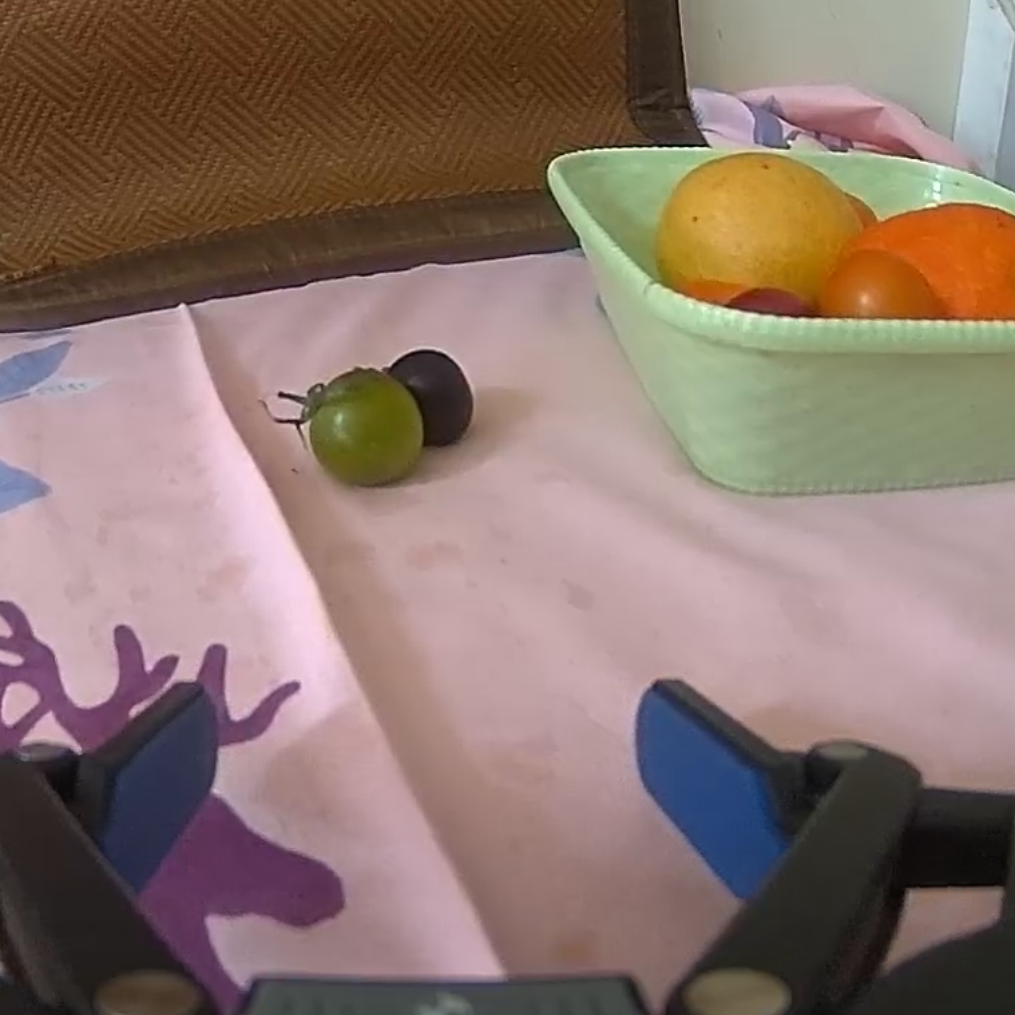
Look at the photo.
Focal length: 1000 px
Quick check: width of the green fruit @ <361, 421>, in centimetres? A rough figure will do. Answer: 3 cm
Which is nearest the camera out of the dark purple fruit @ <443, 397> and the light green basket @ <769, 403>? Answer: the light green basket
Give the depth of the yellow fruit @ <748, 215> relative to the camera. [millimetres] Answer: 268 mm
